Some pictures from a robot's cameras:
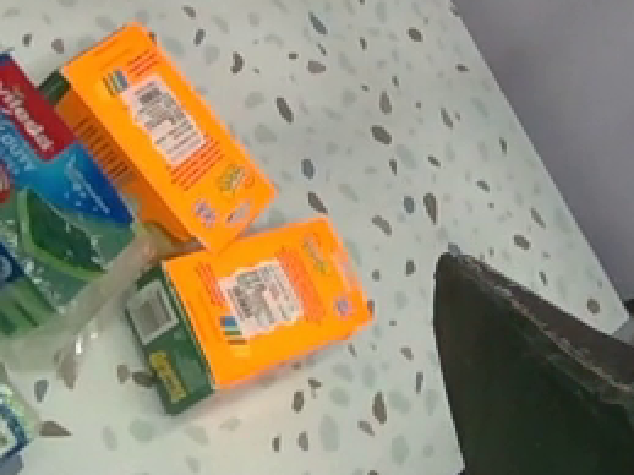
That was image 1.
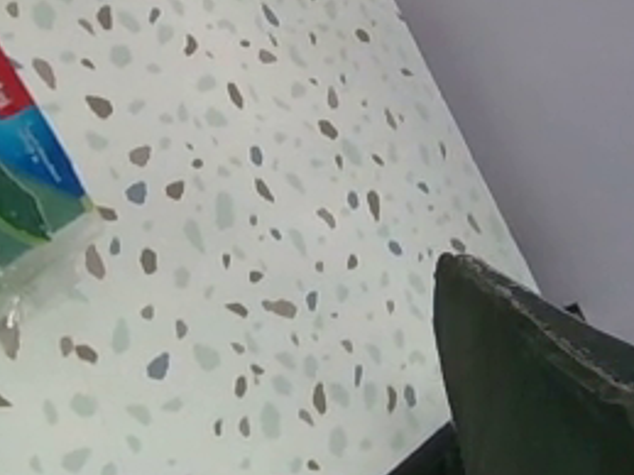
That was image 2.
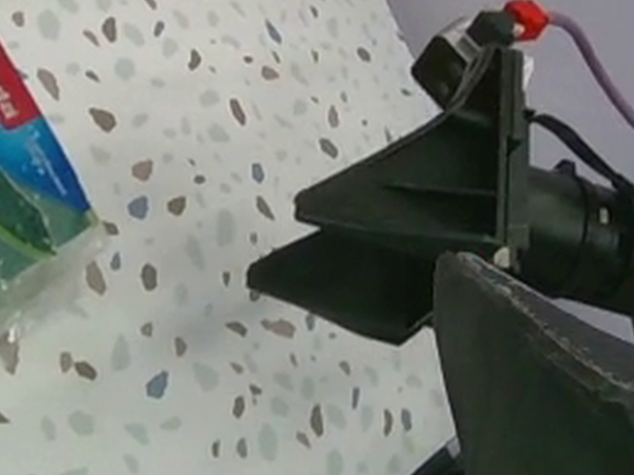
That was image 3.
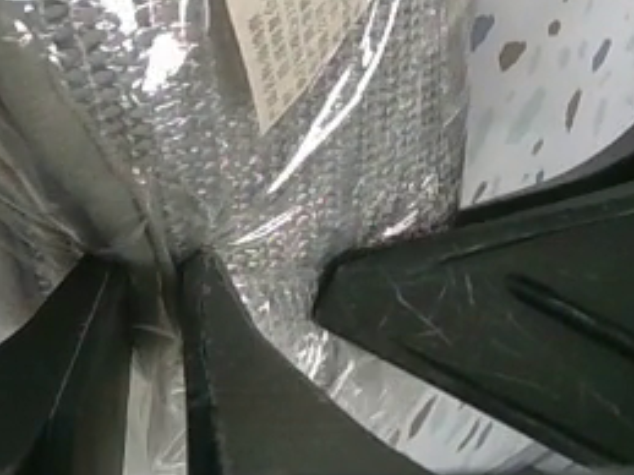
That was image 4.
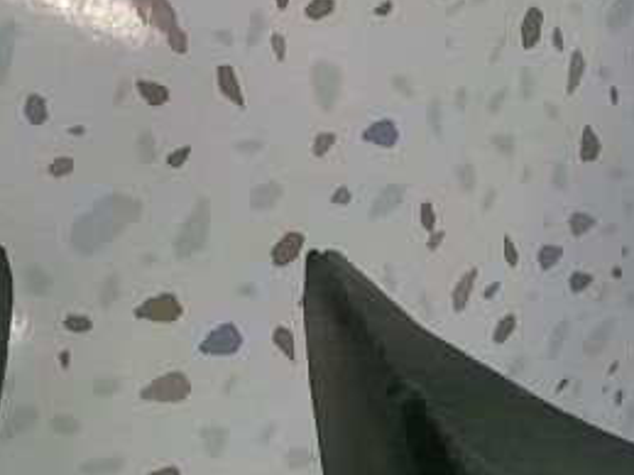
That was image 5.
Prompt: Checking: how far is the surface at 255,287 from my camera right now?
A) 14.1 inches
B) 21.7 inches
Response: A) 14.1 inches

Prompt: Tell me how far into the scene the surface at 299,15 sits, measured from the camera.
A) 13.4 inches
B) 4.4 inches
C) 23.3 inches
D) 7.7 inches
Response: A) 13.4 inches

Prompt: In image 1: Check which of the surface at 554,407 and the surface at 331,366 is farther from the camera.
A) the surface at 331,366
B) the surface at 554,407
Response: A) the surface at 331,366

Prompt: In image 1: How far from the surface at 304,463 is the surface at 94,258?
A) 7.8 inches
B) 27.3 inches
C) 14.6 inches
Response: A) 7.8 inches

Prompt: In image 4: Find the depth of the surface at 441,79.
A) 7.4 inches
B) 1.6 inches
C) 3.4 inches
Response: A) 7.4 inches

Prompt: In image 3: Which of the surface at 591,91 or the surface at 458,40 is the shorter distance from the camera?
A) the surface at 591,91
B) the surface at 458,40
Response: B) the surface at 458,40

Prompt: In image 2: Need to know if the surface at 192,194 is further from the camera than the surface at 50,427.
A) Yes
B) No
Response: A) Yes

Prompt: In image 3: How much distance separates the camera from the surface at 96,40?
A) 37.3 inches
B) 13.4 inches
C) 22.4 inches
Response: C) 22.4 inches

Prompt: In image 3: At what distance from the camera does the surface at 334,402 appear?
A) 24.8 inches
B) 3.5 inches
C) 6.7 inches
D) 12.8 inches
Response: A) 24.8 inches

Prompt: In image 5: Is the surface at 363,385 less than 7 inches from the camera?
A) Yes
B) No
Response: A) Yes

